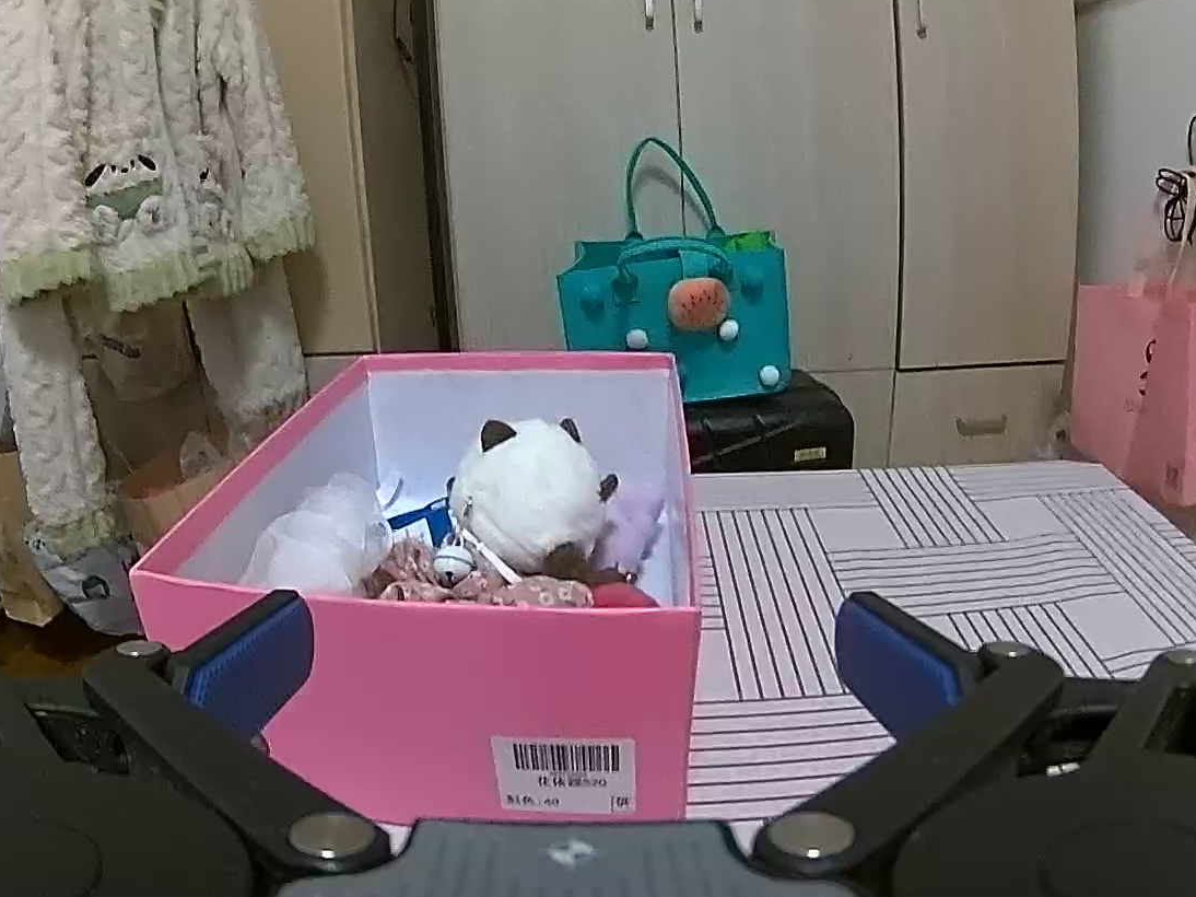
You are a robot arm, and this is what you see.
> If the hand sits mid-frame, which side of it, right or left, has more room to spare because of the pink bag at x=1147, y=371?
Left
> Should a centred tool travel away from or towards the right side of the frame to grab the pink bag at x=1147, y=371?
Towards
